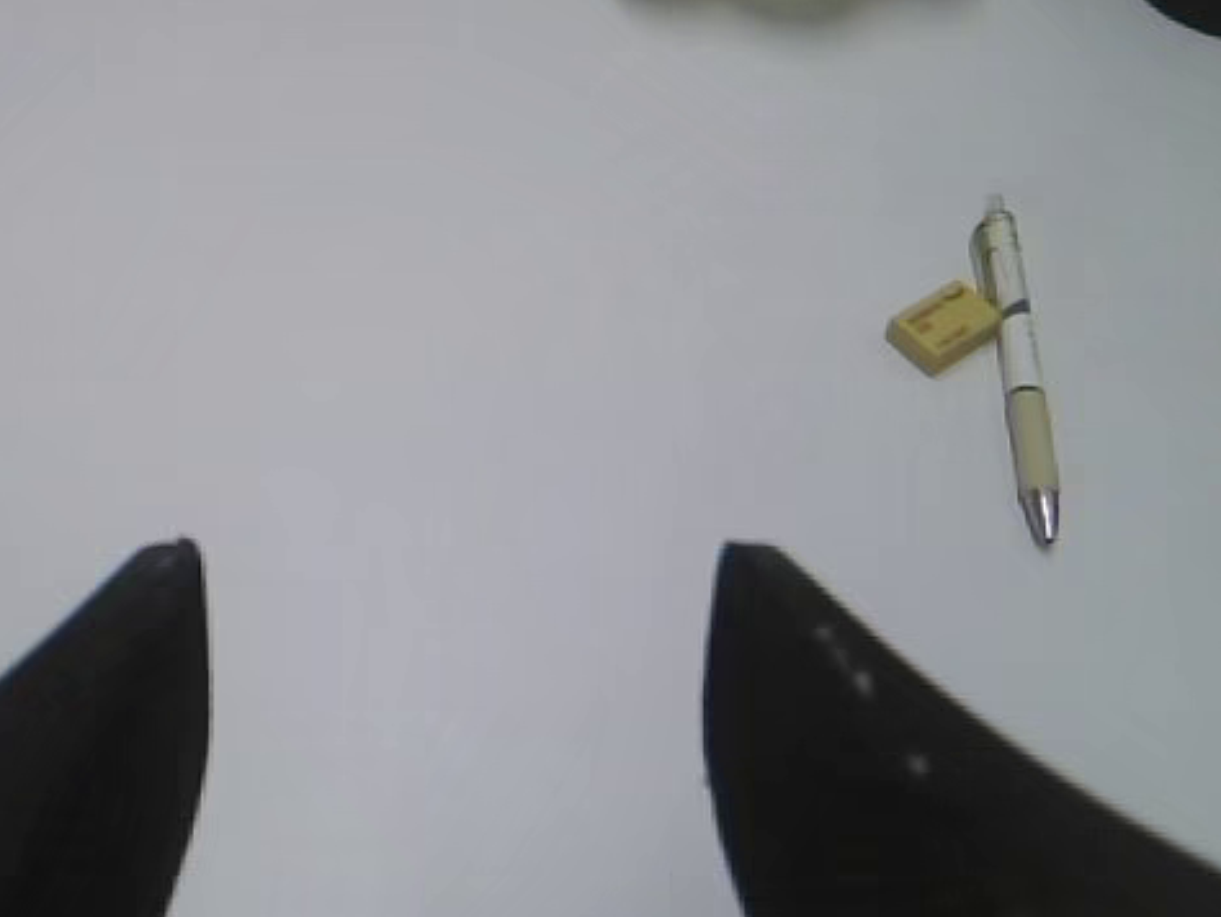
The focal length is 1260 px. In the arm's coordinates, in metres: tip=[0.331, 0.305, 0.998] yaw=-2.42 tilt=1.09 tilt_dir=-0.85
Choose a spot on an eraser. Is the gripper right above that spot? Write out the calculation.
Eraser: at (954, 320)
Going straight down, the gripper lands: below the picture
Error right in the picture ≈ 0.176 m
Error up in the picture ≈ 0.223 m
Picture right, in the arm's axes = (cos(yaw), sin(yaw)) = (cos(-2.42), sin(-2.42)) = (-0.751, -0.661)
Picture up, in the arm's axes = (-sin(yaw), cos(yaw)) = (0.661, -0.751)
Move = error right · picture right + error up · picture up = 0.176 · (-0.751, -0.661) + 0.223 · (0.661, -0.751) = (0.015, -0.284) m
Target = tip + move = (0.331, 0.305) + (0.015, -0.284) = (0.346, 0.021) m
Distance to move = √(0.015² + (-0.284)²) = 0.284 m
Lined up (within 0.02 m)? 0.284 ≥ 0.02, so no
